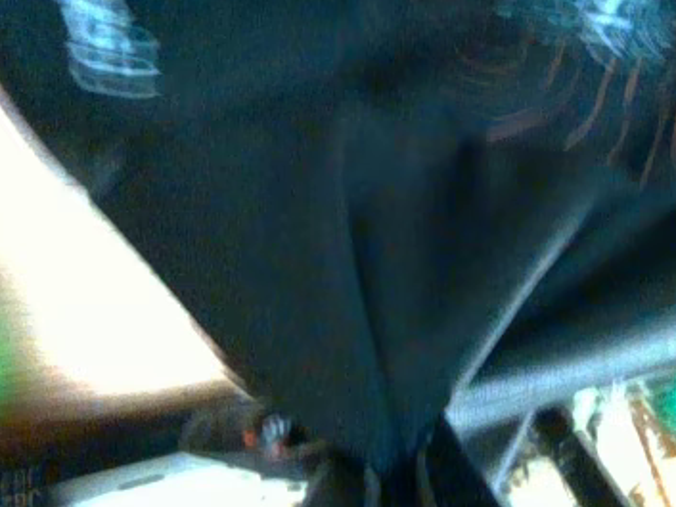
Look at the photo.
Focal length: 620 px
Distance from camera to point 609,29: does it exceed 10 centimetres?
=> Yes.
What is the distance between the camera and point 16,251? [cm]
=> Point 16,251 sits about 18.6 centimetres away.
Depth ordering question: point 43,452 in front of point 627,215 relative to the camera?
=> No.
